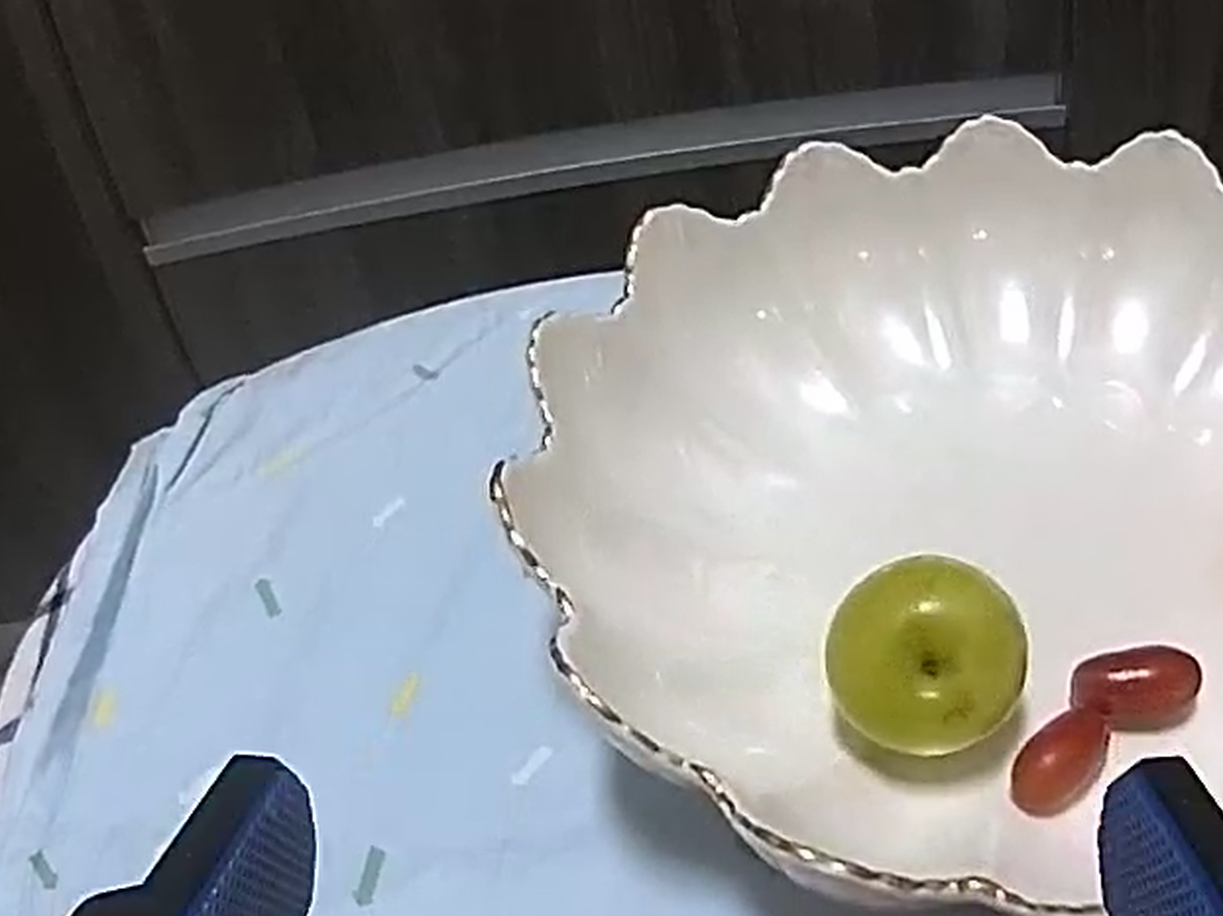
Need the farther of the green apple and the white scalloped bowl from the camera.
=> The white scalloped bowl.
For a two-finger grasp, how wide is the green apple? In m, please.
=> 0.05m.
